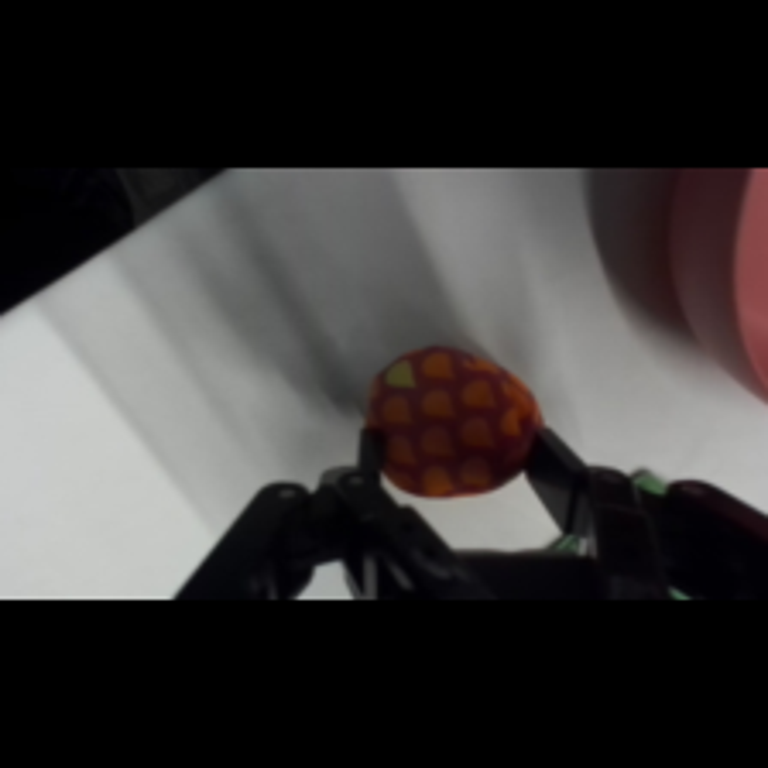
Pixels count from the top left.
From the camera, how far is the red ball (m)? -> 0.144
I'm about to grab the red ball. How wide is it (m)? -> 0.061
